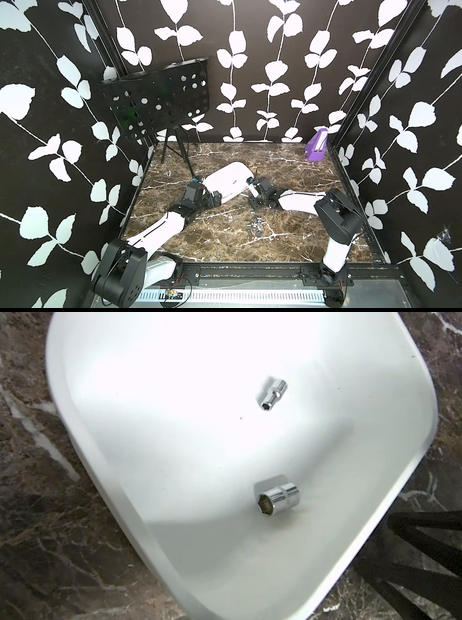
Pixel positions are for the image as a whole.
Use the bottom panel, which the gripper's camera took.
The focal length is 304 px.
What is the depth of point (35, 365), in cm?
17.1
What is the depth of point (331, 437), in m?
0.242
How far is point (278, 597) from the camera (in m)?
0.135
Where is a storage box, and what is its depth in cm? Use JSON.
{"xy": [186, 321], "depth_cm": 19.2}
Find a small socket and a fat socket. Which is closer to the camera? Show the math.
Small socket: pixel (271, 393), depth: about 23.2 cm
Fat socket: pixel (276, 501), depth: about 19.5 cm
Depths: 19.5 < 23.2
Closer: fat socket
